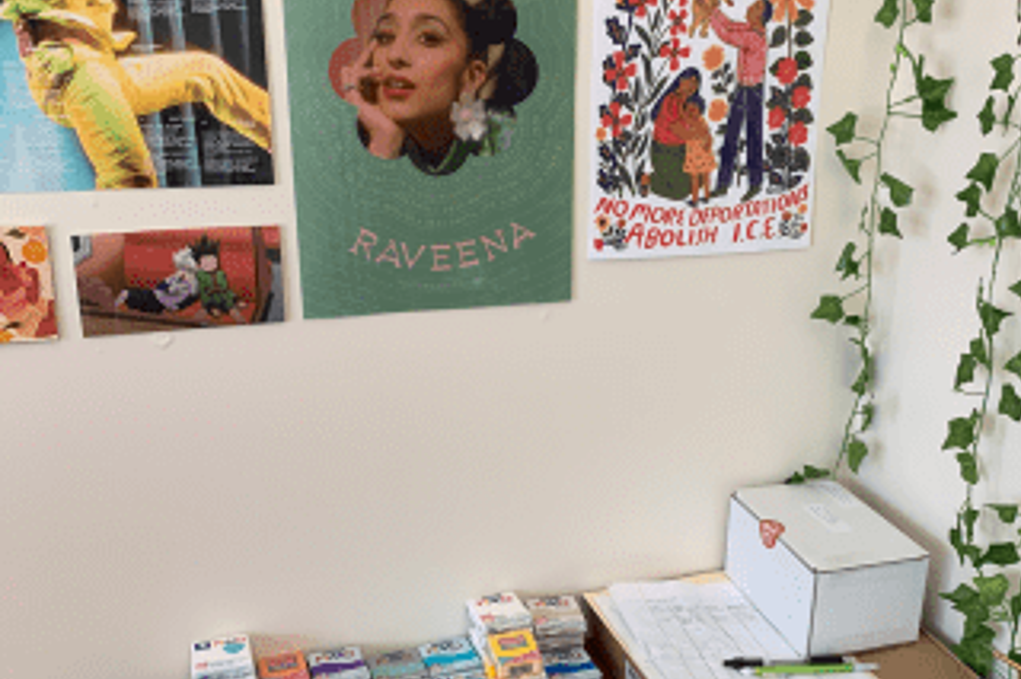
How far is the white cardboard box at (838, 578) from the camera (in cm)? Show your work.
Opposite edges: (723, 567), (928, 567)
True span ≈ 22.4 cm
Apparent span = 928 - 723 = 205 px
Focal length ≈ 1120 px
Distance from the camera = focal length * true span / apparent span = 1120 * 22.4 / 205 = 122.4 cm
